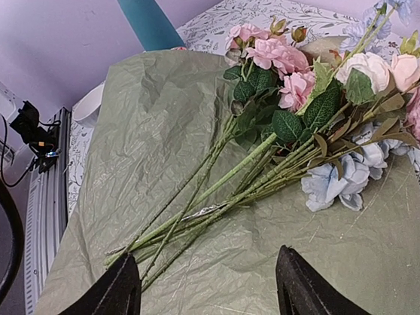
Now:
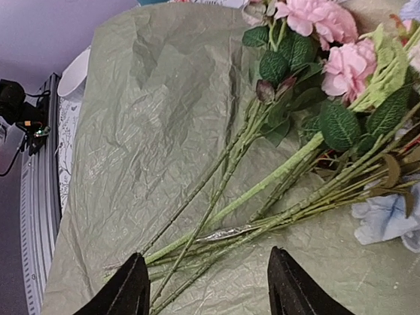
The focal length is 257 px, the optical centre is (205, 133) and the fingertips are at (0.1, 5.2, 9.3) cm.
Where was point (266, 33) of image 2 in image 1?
[239, 70]
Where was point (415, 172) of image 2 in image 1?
[343, 149]
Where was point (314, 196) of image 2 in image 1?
[270, 173]
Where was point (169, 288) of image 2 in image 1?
[161, 261]
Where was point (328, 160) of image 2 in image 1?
[281, 151]
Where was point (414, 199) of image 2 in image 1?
[344, 167]
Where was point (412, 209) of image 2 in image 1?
[343, 174]
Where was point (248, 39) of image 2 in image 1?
[227, 74]
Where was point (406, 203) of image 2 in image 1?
[338, 170]
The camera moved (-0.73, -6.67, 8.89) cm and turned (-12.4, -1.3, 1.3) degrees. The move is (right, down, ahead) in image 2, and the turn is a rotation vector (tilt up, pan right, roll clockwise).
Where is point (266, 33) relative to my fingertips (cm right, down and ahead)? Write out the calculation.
Match in image 1: (239, 70)
Lens distortion: too large to triangulate
Depth ≈ 25.2 cm
Right of the camera ≈ 6.4 cm
Down from the camera ≈ -10.5 cm
From the fingertips = (right, down, depth) − fingertips = (6.4, -10.5, 25.2) − (0.1, 5.2, 9.3) = (6.3, -15.7, 15.9) cm
Between the fingers? no
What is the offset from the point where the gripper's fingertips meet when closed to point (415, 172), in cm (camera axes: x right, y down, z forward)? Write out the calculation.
Match in image 1: (343, 149)
Lens distortion: too large to triangulate
Depth ≈ 13.8 cm
Right of the camera ≈ 14.9 cm
Down from the camera ≈ 2.8 cm
From the fingertips = (right, down, depth) − fingertips = (14.9, 2.8, 13.8) − (0.1, 5.2, 9.3) = (14.8, -2.4, 4.5) cm
Between the fingers? no
